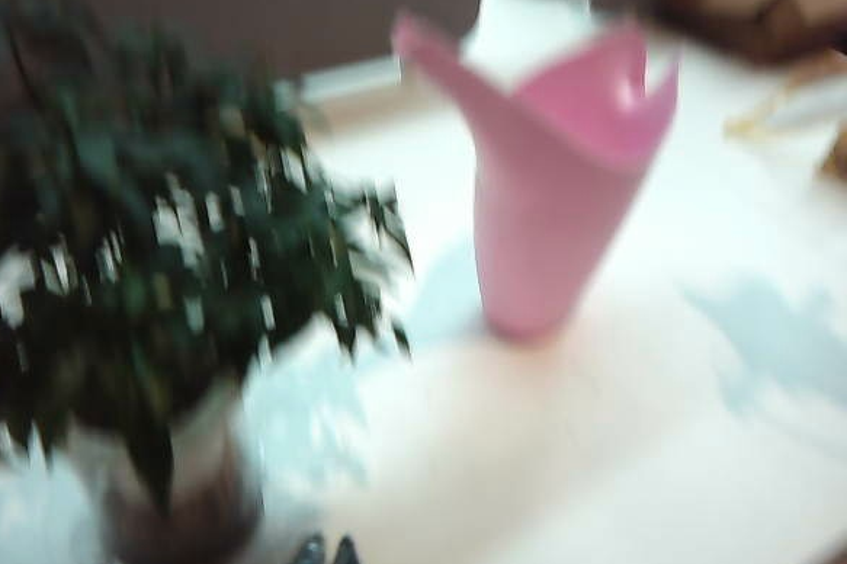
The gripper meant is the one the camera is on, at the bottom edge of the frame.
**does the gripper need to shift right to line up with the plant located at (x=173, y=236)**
No

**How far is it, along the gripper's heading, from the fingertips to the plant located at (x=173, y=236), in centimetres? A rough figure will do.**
14 cm more.

